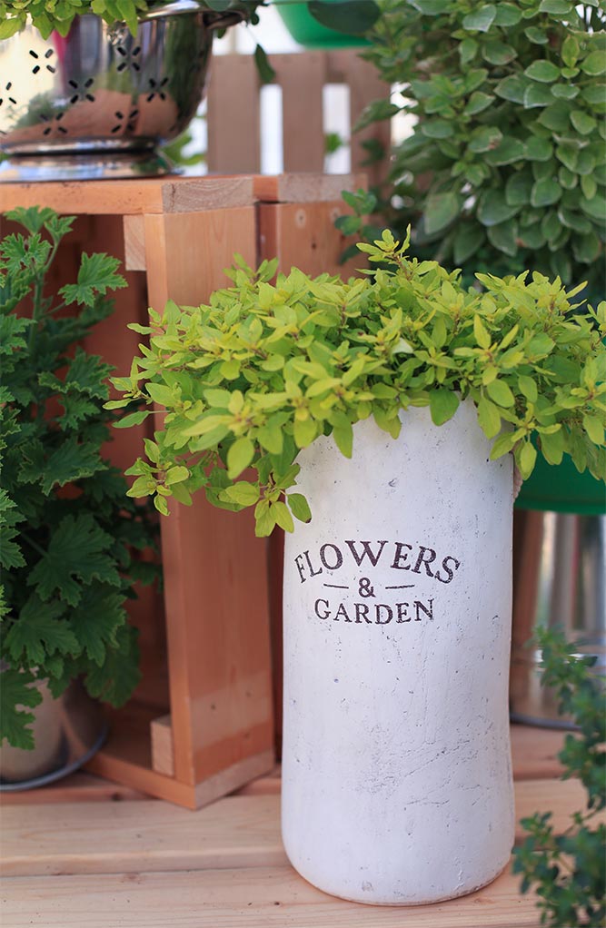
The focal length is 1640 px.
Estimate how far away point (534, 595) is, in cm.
117.7
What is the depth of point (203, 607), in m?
1.06
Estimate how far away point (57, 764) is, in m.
1.09
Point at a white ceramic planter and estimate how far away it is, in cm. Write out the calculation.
Pixel: (401, 666)
Opposite edges: (393, 903), (412, 409)
Span in pixels = √((412 - 393)² + (903 - 409)²) = 494 px
Physical span ≈ 28.0 cm
Depth = focal length × physical span / span in pixels = 1640 × 28.0 / 494 = 93.0 cm
